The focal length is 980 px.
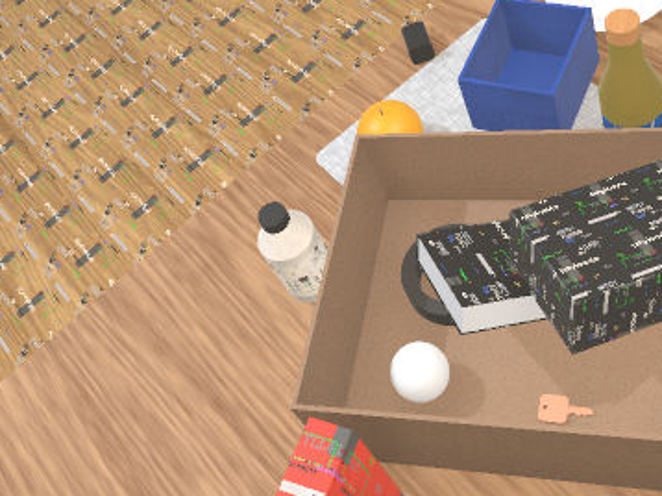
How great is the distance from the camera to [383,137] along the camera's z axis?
3.292 ft

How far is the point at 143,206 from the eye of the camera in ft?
7.379

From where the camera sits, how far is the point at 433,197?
108.2cm

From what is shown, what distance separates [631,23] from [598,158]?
0.162 metres

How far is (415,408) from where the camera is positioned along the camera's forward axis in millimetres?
968

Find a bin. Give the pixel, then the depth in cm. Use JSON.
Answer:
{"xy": [531, 62], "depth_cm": 114.5}

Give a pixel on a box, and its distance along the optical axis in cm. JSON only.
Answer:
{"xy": [625, 254], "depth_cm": 81.2}

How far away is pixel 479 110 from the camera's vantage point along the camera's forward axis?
3.564 ft

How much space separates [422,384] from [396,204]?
246mm

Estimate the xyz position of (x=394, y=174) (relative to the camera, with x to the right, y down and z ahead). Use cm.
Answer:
(6.9, -8.0, 106.0)

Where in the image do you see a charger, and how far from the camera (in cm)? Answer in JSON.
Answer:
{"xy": [418, 41], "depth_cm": 118.0}

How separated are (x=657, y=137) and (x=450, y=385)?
0.309 m

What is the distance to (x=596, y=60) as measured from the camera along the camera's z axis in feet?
3.630

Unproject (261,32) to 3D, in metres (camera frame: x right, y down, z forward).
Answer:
(-0.175, -0.544, 2.435)

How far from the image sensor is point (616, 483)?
2.848 feet

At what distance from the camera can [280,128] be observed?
7.357ft
